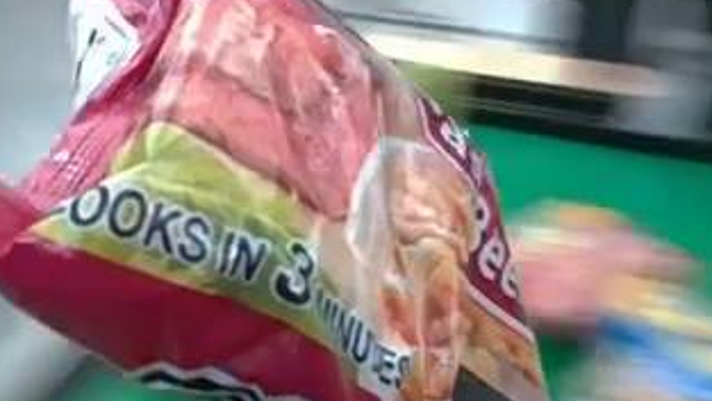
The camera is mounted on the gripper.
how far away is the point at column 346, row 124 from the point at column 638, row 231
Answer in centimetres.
53.8 centimetres
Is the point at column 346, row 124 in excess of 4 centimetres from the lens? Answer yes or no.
Yes
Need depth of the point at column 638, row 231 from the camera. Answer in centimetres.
57.8 centimetres
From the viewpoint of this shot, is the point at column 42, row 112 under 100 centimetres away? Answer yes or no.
No
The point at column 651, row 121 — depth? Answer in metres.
0.684 metres
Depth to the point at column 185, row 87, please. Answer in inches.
2.9 inches
